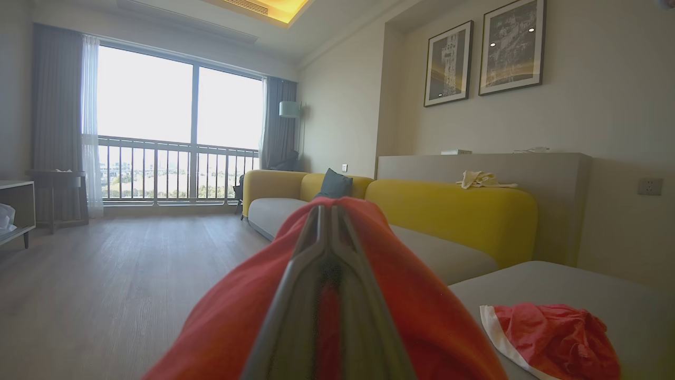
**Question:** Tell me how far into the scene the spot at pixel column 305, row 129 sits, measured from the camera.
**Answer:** About 356.5 cm.

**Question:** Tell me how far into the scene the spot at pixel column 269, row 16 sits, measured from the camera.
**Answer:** About 277.1 cm.

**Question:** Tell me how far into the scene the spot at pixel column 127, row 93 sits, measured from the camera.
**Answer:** About 284.4 cm.

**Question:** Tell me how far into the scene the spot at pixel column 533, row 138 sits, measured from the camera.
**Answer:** About 162.2 cm.

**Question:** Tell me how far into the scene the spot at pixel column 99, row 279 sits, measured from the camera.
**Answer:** About 143.6 cm.

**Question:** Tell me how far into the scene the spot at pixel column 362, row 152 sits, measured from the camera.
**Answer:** About 258.9 cm.

